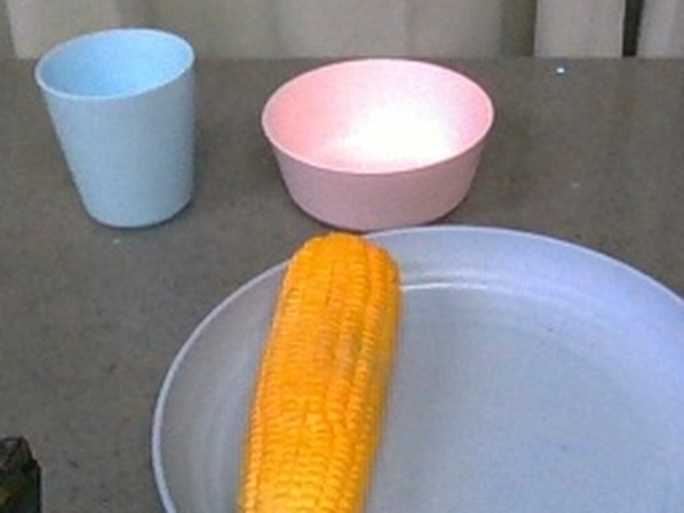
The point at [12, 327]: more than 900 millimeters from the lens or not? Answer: No
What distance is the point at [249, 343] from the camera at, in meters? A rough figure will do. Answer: About 0.44 meters
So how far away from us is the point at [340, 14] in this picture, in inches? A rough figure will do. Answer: About 28 inches
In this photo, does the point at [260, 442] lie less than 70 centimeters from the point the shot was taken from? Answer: Yes
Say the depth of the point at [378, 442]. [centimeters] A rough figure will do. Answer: About 39 centimeters
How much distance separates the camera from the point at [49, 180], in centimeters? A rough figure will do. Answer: About 60 centimeters
